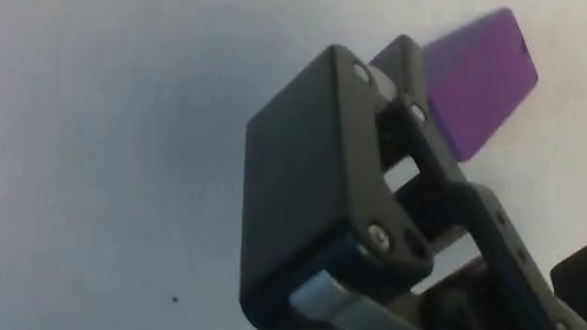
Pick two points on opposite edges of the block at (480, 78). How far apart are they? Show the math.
Actual span: about 3.2 cm
Endpoints: (456, 30), (502, 122)
Apparent span = sqrt((502 - 456)^2 + (122 - 30)^2) = 103 px
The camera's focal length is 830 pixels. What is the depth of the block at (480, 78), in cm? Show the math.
Depth = focal length * actual span / apparent span = 830 * 3.2 / 103 = 25.8 cm
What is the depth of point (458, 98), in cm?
24.5
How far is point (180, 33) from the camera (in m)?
0.26
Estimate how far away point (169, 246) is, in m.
0.31
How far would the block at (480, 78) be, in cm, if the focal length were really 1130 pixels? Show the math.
Depth = focal length * actual span / apparent span = 1130 * 3.2 / 103 = 35.1 cm
